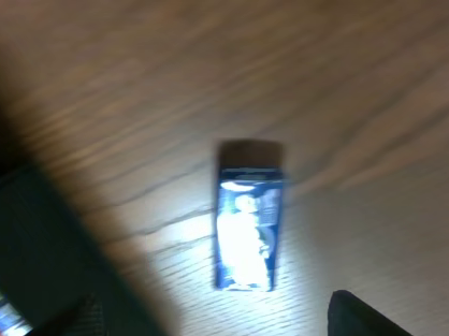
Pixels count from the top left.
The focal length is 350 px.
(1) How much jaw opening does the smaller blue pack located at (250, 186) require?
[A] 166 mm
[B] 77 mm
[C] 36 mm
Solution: C
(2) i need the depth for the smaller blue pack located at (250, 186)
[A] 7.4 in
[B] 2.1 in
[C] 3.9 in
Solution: A
